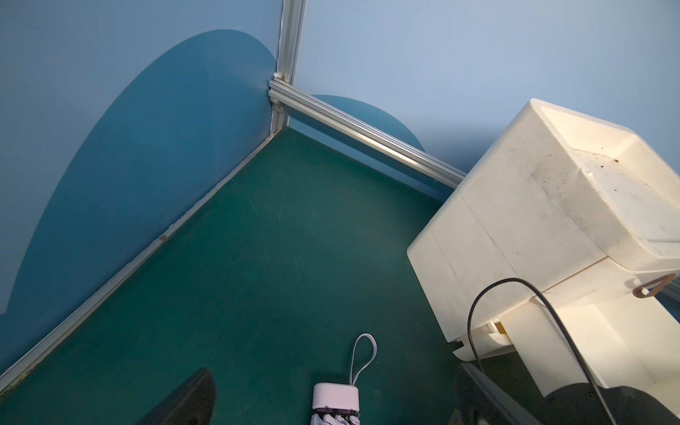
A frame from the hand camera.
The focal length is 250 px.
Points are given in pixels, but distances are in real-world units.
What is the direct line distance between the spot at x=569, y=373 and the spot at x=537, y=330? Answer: The straight-line distance between the spot at x=569, y=373 and the spot at x=537, y=330 is 4 centimetres.
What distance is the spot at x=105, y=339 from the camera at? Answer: The spot at x=105, y=339 is at a depth of 25 centimetres.
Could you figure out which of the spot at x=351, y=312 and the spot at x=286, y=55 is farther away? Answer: Of the spot at x=351, y=312 and the spot at x=286, y=55, the one farther from the camera is the spot at x=286, y=55.
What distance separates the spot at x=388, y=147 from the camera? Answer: From the viewpoint of this photo, the spot at x=388, y=147 is 57 centimetres away.
